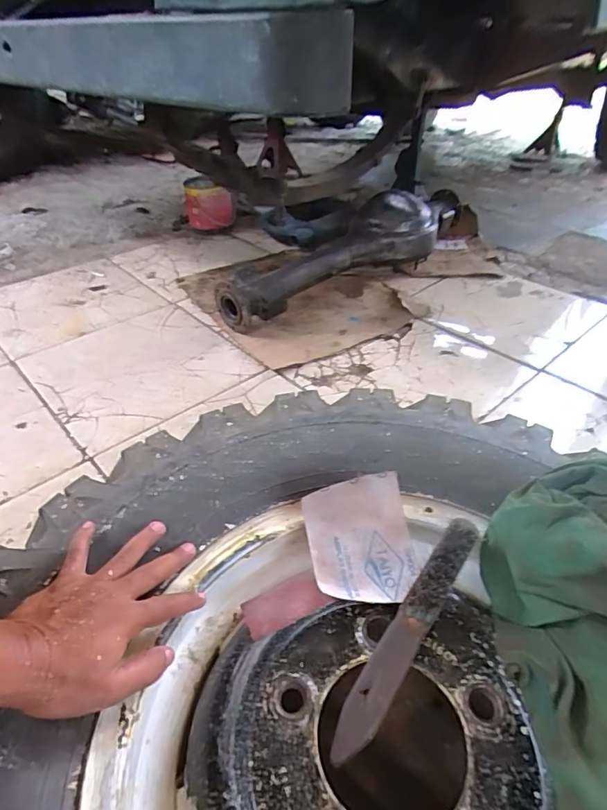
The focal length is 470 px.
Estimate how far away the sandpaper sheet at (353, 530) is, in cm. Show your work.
Opposite edges: (349, 479), (377, 603)
Actual size across the line of sight ~ 12.3 cm
Apparent size = sqrt((377 - 349)**2 + (603 - 479)**2) = 127 px
Distance from the camera = focal length * actual size / apparent size = 470 * 12.3 / 127 = 45.5 cm
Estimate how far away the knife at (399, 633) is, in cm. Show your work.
Opposite edges: (465, 519), (335, 766)
Actual size across the line of sight ~ 23.3 cm
Apparent size = sqrt((465 - 335)**2 + (766 - 519)**2) = 279 px
Distance from the camera = focal length * actual size / apparent size = 470 * 23.3 / 279 = 39.3 cm
